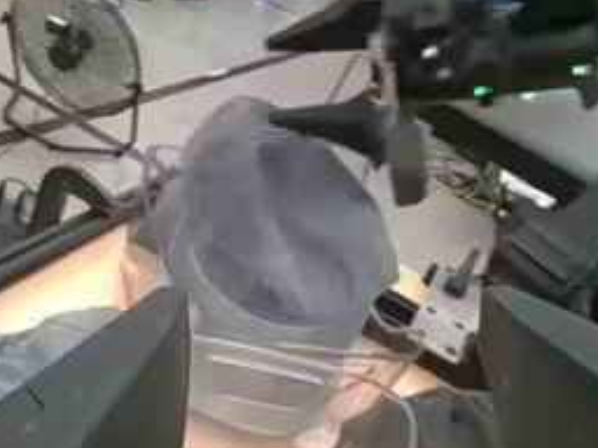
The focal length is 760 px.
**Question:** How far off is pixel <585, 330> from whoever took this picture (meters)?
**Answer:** Approximately 0.089 meters.

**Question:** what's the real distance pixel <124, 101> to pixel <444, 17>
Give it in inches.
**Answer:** Somewhere around 95.2 inches.

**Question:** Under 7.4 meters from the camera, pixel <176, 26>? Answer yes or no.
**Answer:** yes

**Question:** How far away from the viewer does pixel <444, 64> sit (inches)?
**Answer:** The camera is 17.9 inches from pixel <444, 64>.

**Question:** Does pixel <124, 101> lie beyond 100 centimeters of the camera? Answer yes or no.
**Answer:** yes

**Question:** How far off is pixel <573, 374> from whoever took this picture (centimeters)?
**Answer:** Roughly 8.2 centimeters.

